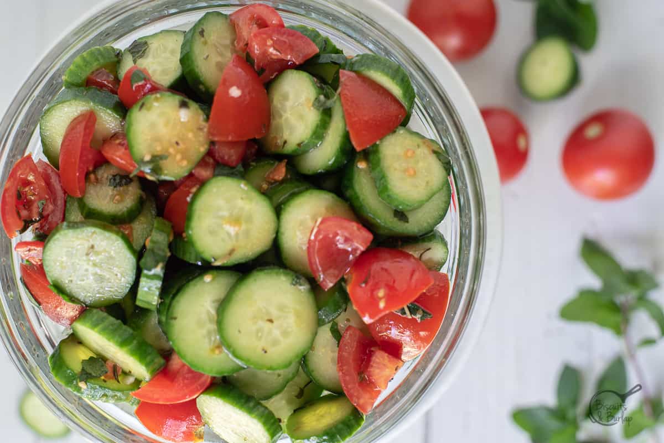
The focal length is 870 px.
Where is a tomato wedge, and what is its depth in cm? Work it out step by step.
Position in the image: (355, 369)
Edge pixels: (349, 326), (363, 413)
Size in the image = √((363 - 349)² + (413 - 326)²) = 88 px
Physical size ≈ 3.2 cm
Depth = focal length × physical size / size in the image = 870 × 3.2 / 88 = 31.6 cm
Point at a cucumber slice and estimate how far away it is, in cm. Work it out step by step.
Position in the image: (387, 213)
Edge pixels: (342, 184), (437, 224)
Size in the image = √((437 - 342)² + (224 - 184)²) = 103 px
Physical size ≈ 3.8 cm
Depth = focal length × physical size / size in the image = 870 × 3.8 / 103 = 32.1 cm
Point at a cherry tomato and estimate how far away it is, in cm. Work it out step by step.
Position in the image: (608, 154)
Edge pixels: (571, 184), (646, 126)
Size in the image = √((646 - 571)² + (184 - 126)²) = 95 px
Physical size ≈ 4.8 cm
Depth = focal length × physical size / size in the image = 870 × 4.8 / 95 = 44.0 cm
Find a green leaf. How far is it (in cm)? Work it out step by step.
Position in the image: (594, 310)
Edge pixels: (565, 303), (621, 318)
Size in the image = √((621 - 565)² + (318 - 303)²) = 58 px
Physical size ≈ 3.0 cm
Depth = focal length × physical size / size in the image = 870 × 3.0 / 58 = 45.0 cm
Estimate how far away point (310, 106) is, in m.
0.31
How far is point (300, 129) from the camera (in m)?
0.31
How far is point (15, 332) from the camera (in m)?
0.34
